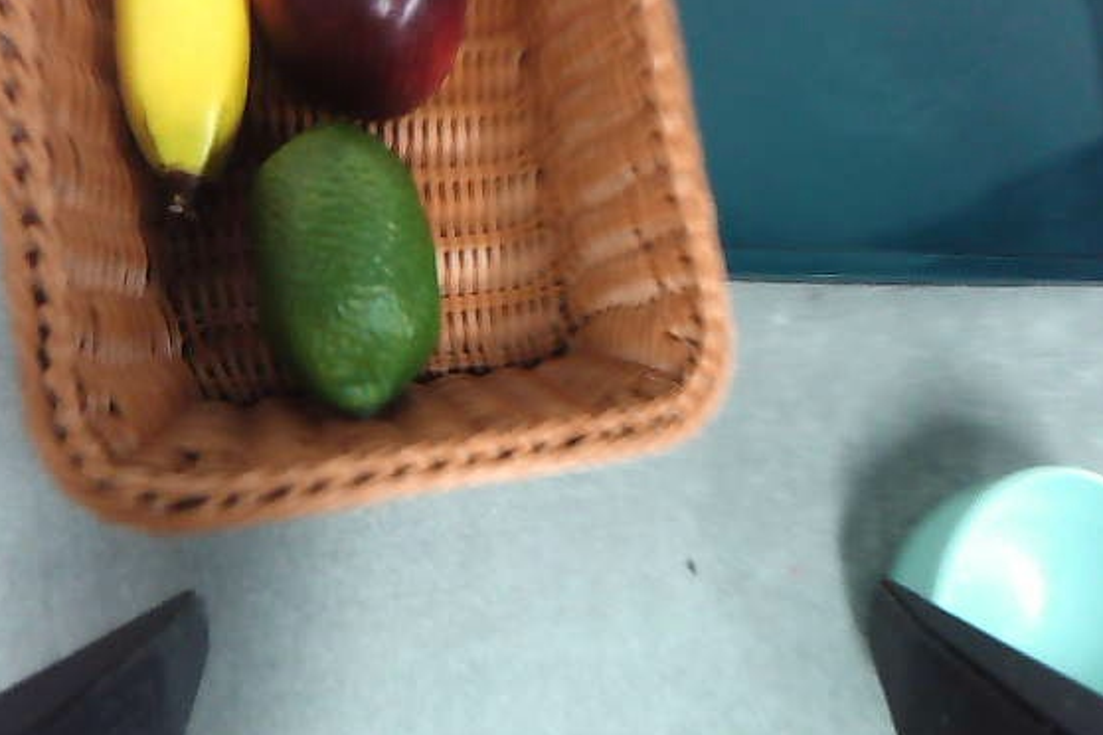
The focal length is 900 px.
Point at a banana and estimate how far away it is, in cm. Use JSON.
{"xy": [184, 30], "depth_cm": 25.8}
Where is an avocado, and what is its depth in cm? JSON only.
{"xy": [346, 267], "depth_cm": 24.8}
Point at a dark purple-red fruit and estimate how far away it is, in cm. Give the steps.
Position in the image: (360, 10)
Endpoints: (257, 20), (463, 20)
Span in pixels = 463 - 257 = 206 px
Actual span ≈ 6.1 cm
Depth = focal length * actual span / span in pixels = 900 * 6.1 / 206 = 26.7 cm
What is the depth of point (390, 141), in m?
0.31
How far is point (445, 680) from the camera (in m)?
0.30
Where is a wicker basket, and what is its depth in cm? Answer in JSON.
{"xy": [671, 299], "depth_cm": 28.7}
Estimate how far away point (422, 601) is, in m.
0.30
